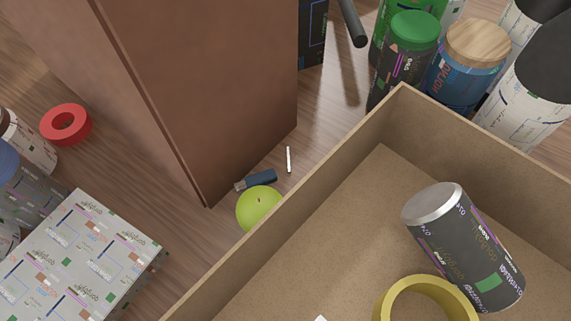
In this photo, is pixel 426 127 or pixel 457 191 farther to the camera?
pixel 426 127

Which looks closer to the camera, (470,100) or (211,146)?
(211,146)

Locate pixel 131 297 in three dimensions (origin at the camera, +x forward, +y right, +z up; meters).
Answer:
(0.387, -0.170, -0.151)

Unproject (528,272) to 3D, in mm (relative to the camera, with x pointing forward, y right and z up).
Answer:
(398, 276, -127)

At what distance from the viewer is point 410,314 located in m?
0.379

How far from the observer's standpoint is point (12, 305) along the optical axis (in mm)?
366

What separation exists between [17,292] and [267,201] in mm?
282

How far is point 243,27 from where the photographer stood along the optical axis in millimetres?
296

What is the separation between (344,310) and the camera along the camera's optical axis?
38.2 cm

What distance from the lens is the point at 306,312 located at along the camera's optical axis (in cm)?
38.2

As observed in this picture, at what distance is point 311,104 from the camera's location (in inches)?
20.90

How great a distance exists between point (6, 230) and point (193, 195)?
8.43 inches

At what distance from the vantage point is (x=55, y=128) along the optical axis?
50.6 cm

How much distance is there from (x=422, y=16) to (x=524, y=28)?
0.384ft

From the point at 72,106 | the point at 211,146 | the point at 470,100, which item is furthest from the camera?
the point at 72,106

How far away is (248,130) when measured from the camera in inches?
15.99

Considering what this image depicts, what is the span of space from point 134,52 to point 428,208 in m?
0.283
